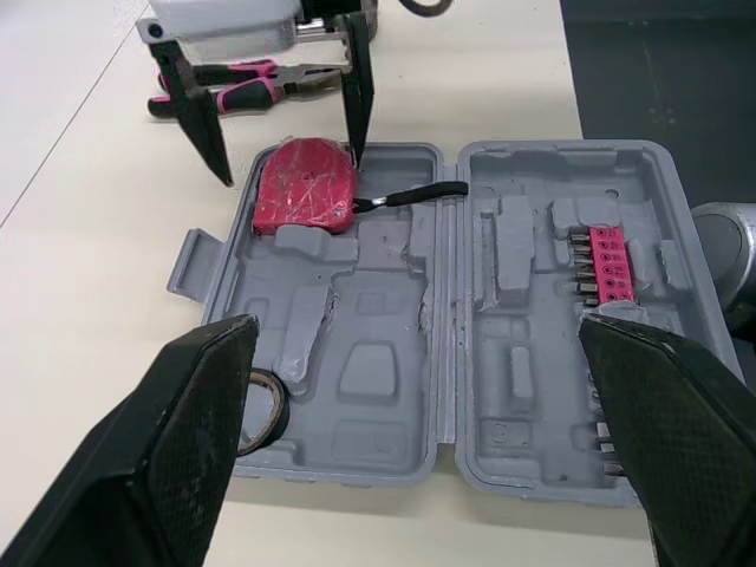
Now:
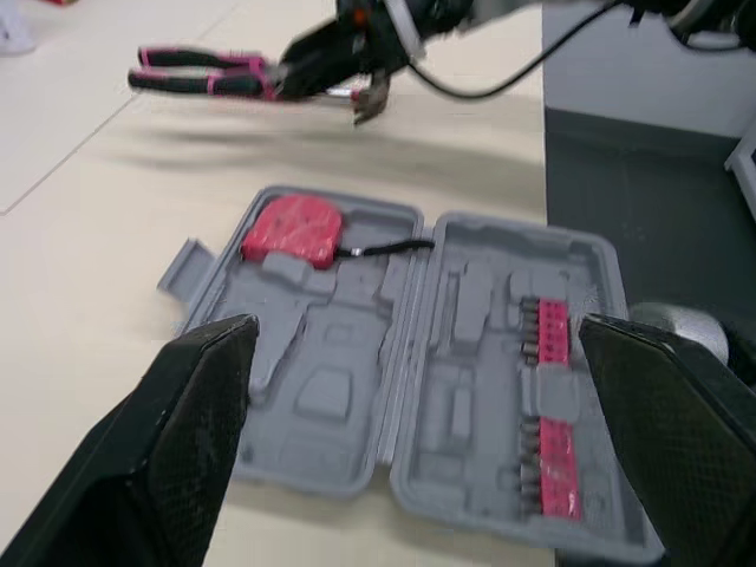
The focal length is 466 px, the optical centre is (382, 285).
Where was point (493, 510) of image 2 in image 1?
[572, 474]
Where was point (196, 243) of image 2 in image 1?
[199, 234]
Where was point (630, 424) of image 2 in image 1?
on the gripper
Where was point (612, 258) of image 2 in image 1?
[668, 163]
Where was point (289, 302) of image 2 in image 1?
[312, 277]
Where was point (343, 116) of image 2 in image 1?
[332, 49]
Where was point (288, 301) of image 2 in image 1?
[310, 276]
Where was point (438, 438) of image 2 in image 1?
[500, 403]
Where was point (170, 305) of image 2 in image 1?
[185, 303]
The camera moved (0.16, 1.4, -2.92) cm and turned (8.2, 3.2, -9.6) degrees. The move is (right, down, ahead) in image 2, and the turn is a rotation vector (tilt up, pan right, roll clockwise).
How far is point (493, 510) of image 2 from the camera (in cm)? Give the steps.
Same point in image 1: (572, 474)
Lens distortion: small
With the camera's turn undone = (572, 474) rotated by (-8.2, -3.2, 9.6) degrees = (514, 582)
Parallax in y = 582 - 510 = 72 px
Pixels from centre = 582 - 285 = 297 px
Depth = (focal length * move down - pixels from centre * move ahead) / parallax = (466 * 1.4 - 297 * (-2.92)) / 72 = (652.4 - (-867.24)) / 72 = 1519.64 / 72 = 21.1 cm
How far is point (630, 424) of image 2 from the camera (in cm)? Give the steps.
Same point in image 1: it moves with the camera, so can't triangulate
Depth by eye: about 8.3 cm
